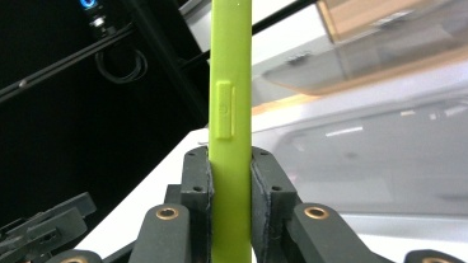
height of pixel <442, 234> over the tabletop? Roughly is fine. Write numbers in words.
zero inches
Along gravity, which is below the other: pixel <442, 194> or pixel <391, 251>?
pixel <391, 251>
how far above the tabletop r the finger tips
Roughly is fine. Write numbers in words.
five inches
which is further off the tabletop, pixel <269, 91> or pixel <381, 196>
pixel <269, 91>
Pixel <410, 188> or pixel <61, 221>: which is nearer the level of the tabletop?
pixel <410, 188>
